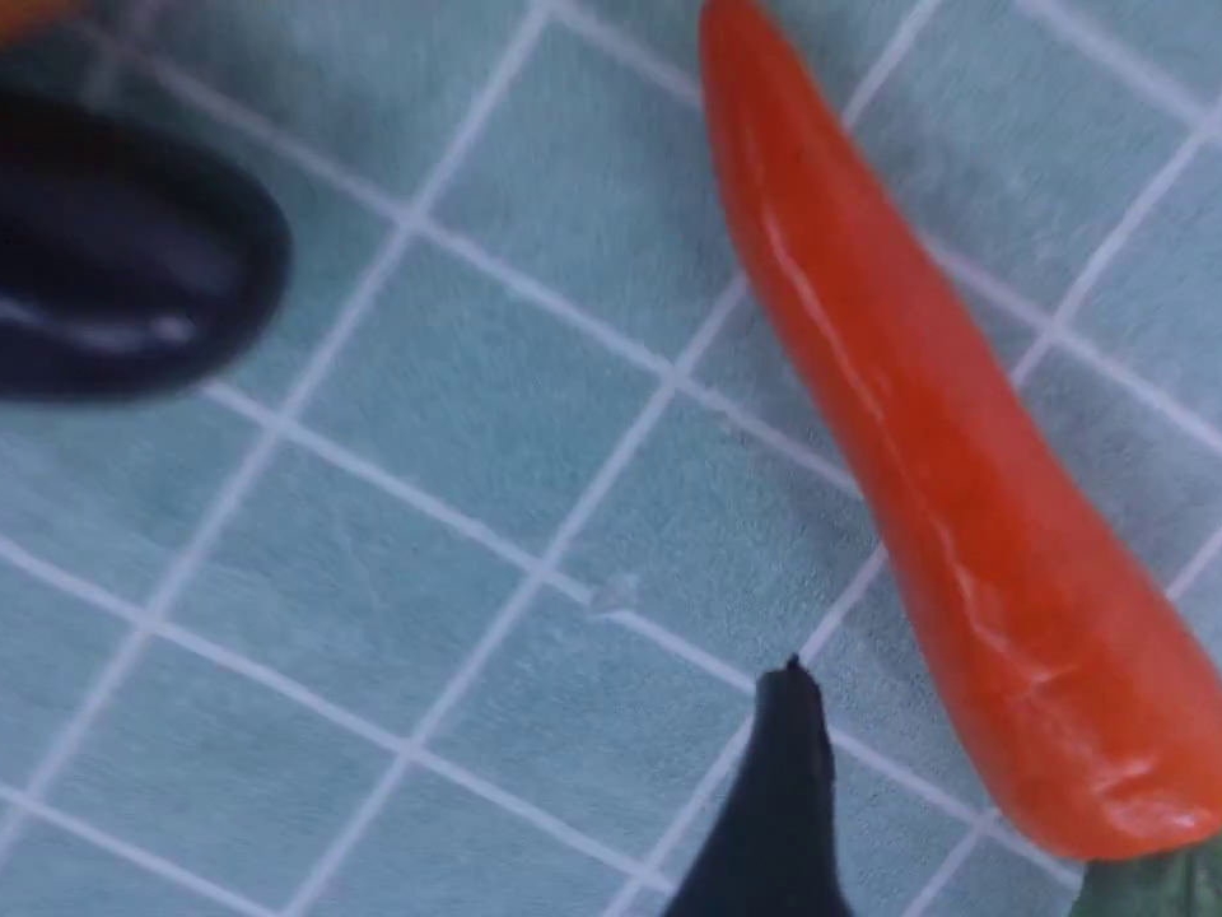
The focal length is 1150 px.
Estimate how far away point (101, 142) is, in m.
0.140
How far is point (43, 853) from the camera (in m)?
0.191
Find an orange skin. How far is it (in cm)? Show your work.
Location: (1087, 702)
Edge pixels: (714, 163), (1182, 846)
Apparent size = √((1182 - 714)² + (846 - 163)²) = 828 px
Actual size ≈ 11.7 cm
Depth = focal length × actual size / apparent size = 1150 × 11.7 / 828 = 16.2 cm
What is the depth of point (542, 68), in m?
0.171
